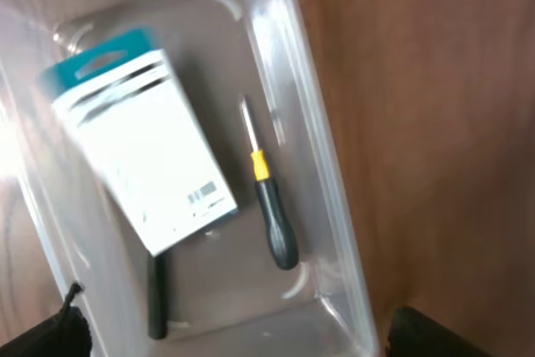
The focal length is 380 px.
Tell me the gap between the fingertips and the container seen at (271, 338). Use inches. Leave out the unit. 10.3
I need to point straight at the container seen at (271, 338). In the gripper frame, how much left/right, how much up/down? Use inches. 1.2 to the right, then 7.2 down
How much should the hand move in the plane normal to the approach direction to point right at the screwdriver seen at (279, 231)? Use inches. 1.4 to the right, then 3.5 down
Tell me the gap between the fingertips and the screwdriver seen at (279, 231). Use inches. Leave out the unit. 9.2
